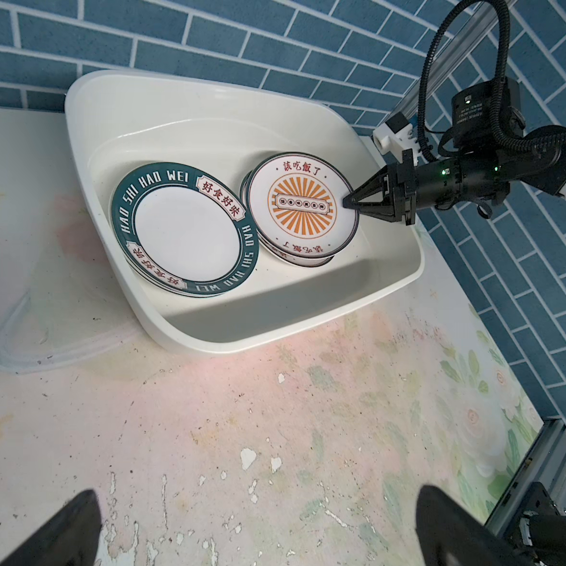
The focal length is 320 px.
Operator: Find the left/right offset of the teal lettered plate at (185,235) relative to the tips of the gripper. I need it in meters.
Robot: Left by 0.090 m
Operator: Is the teal lettered plate at (185,235) beyond where the jaws end up after a 0.6 m advance along their pointing direction?
Robot: No
